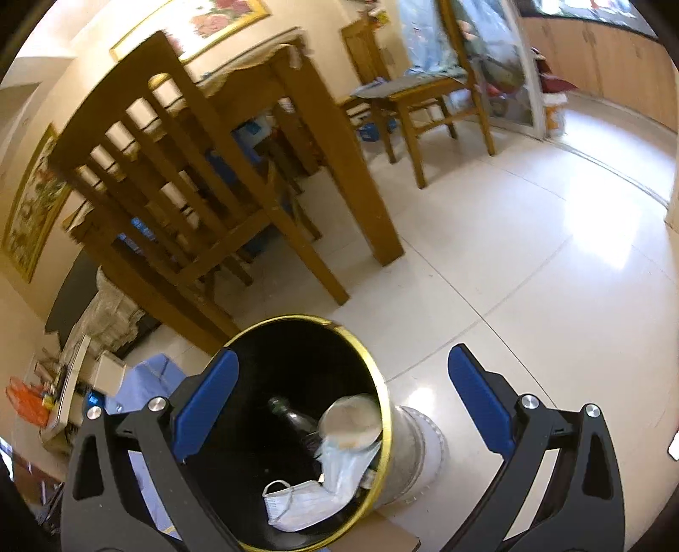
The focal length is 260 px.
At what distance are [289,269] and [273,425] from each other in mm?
858

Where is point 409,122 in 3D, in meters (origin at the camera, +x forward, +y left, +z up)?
(0.885, -0.266, 0.596)

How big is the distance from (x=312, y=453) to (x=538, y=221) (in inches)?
36.30

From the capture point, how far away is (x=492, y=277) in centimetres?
67.0

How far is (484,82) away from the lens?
107.3 cm

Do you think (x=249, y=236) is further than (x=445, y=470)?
Yes

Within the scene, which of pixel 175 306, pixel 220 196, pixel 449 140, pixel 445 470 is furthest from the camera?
pixel 449 140

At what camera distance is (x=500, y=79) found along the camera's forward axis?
3.105ft

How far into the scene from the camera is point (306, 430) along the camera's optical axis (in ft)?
0.99

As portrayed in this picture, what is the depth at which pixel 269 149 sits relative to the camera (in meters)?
1.50

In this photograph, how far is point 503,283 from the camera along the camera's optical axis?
2.101 ft

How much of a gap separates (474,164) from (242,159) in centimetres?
103.2

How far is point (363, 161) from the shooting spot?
654mm

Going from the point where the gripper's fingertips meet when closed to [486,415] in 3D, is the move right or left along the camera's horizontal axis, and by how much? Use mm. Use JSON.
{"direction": "right", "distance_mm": 48}

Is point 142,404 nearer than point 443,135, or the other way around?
point 142,404

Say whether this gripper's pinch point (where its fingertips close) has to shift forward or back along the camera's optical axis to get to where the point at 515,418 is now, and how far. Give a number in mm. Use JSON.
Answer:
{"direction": "back", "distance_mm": 72}

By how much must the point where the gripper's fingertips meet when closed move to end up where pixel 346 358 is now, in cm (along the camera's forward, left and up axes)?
(12.4, -0.3, -4.9)

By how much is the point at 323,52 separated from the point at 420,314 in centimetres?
209.7

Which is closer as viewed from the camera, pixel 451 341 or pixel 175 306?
pixel 451 341

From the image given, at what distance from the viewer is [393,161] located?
1.37 meters

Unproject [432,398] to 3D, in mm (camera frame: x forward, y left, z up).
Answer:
(545, -215, -298)

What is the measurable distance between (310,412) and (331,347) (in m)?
0.13

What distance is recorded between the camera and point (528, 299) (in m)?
0.57

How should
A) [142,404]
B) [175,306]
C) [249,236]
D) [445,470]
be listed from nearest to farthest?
[142,404]
[445,470]
[249,236]
[175,306]

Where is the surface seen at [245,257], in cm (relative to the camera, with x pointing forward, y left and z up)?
(131.5, 51.5, 8.4)

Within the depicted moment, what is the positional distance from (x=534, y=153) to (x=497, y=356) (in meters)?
1.04

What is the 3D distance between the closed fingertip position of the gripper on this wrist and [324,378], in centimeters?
22.0
